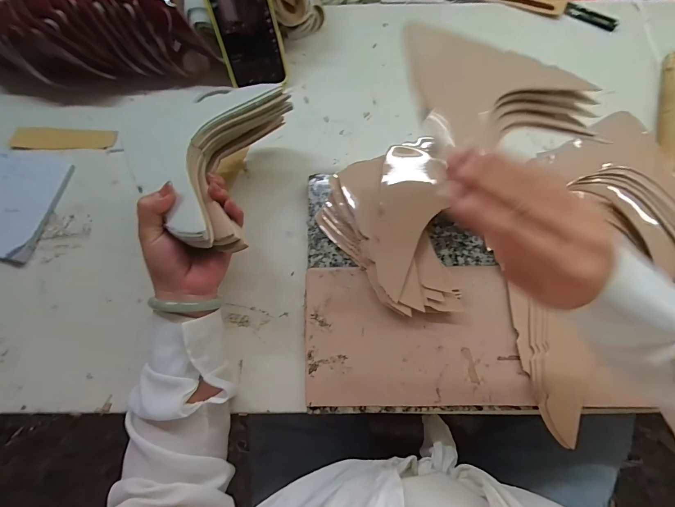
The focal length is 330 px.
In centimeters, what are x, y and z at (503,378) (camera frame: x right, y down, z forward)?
(17.2, 13.0, 33.8)

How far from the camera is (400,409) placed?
33.4cm

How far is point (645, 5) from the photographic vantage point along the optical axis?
0.517 metres

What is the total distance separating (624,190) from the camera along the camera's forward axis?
370mm

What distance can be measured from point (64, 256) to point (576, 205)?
0.543m

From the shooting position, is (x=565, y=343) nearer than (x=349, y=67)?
Yes

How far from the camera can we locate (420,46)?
0.258 m

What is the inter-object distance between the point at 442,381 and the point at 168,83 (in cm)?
52.9

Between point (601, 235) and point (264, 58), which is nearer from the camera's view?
point (601, 235)

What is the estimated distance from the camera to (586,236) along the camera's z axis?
7.27 inches

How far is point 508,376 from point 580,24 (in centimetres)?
55.3

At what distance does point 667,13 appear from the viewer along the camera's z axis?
505mm

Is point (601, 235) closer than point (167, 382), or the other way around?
point (601, 235)

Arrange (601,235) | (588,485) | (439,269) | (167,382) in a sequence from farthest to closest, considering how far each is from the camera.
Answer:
(588,485) → (439,269) → (167,382) → (601,235)

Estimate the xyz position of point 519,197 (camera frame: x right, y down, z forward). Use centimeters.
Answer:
(10.7, -3.3, 19.2)

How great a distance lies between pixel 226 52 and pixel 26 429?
133.3 cm

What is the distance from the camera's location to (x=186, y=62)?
46.5 cm

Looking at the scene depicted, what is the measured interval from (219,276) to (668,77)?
676 millimetres

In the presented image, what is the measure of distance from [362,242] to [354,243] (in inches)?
0.75

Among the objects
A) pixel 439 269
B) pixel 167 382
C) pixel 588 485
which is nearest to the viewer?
pixel 167 382

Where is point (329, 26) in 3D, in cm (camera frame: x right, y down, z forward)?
(-1.3, -35.8, 51.3)

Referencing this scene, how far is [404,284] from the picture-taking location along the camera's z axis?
0.344m

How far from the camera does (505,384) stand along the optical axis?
0.337 m
